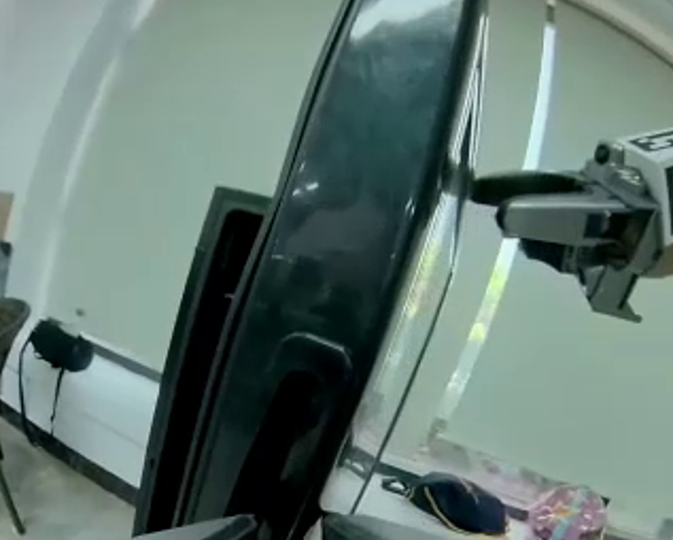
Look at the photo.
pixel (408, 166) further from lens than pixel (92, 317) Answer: No
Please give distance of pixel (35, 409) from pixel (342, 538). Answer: 1536 millimeters
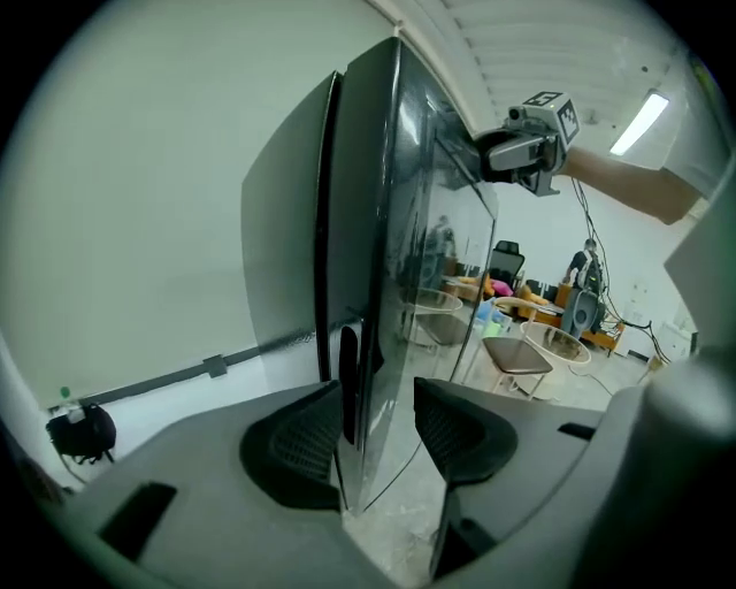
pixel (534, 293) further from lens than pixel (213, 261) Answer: Yes
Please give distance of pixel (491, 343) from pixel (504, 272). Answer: 1691 millimeters
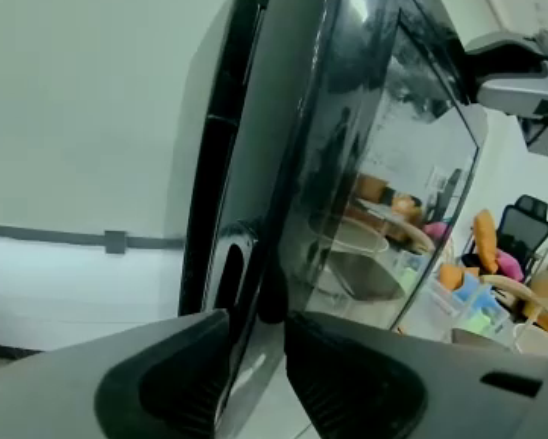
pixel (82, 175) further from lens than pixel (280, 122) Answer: Yes
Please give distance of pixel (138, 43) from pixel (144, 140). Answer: 294 millimeters
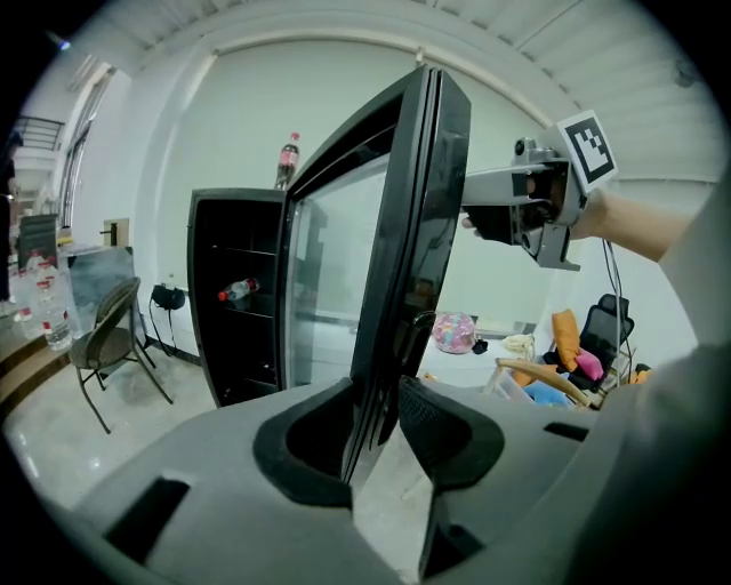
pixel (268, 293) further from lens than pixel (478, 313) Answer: No
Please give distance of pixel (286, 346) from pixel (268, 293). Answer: 436 millimeters
